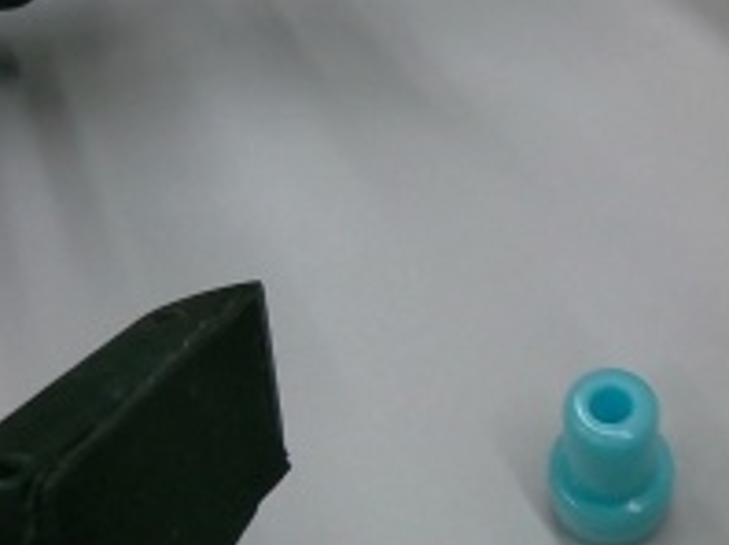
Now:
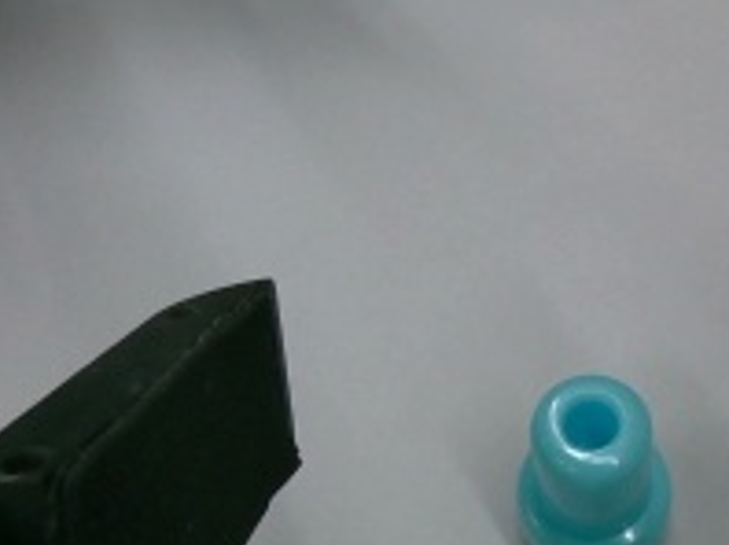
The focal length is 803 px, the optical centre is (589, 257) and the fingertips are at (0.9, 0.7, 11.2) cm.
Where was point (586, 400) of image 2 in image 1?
[605, 387]
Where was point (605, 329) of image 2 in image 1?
[620, 343]
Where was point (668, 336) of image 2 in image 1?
[673, 350]
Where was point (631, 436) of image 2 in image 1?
[642, 415]
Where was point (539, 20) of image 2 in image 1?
[565, 85]
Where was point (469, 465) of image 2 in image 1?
[507, 454]
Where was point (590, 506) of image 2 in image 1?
[608, 475]
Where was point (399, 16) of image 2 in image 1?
[444, 78]
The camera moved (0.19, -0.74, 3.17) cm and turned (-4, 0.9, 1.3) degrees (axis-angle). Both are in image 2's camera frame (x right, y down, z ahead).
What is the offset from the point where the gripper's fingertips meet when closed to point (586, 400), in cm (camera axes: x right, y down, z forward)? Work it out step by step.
In image 1: (605, 387)
Lens distortion: small
Corrected for the turn = (605, 387) rotated by (4, -0.9, -1.3) degrees = (595, 330)
Shift in y = 330 - 400 = -70 px
Pixels from centre = 330 - 257 = 73 px
Depth = (focal length · move down - pixels from centre · move ahead) / shift = (803 · (-0.74) - 73 · 3.17) / (-70) = (-594.22 - 231.41) / (-70) = -825.63 / (-70) = 11.8 cm
Right of the camera = (x - centre x) · depth / focal length = (586 - 589) · 11.8 / 803 = 0.0 cm
Down from the camera = (y - centre y) · depth / focal length = (400 - 257) · 11.8 / 803 = 2.1 cm
Offset = (right, down, depth) - fingertips = (0.0, 2.1, 11.8) - (0.9, 0.7, 11.2) = (-0.9, 1.4, 0.6) cm
Is that point where the fingertips would close? maybe
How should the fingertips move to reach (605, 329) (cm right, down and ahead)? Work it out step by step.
In image 1: (620, 343)
Lens distortion: small
Corrected for the turn = (620, 343) rotated by (4, -0.9, -1.3) degrees = (609, 286)
Shift in y = 286 - 329 = -43 px
Pixels from centre = 286 - 257 = 29 px
Depth = (focal length · move down - pixels from centre · move ahead) / shift = (803 · (-0.74) - 29 · 3.17) / (-43) = (-594.22 - 91.93) / (-43) = -686.15 / (-43) = 16.0 cm
Right of the camera = (x - centre x) · depth / focal length = (605 - 589) · 16.0 / 803 = 0.3 cm
Down from the camera = (y - centre y) · depth / focal length = (329 - 257) · 16.0 / 803 = 1.4 cm
Offset = (right, down, depth) - fingertips = (0.3, 1.4, 16.0) - (0.9, 0.7, 11.2) = (-0.6, 0.7, 4.8) cm
Is that point where the fingertips would close? no
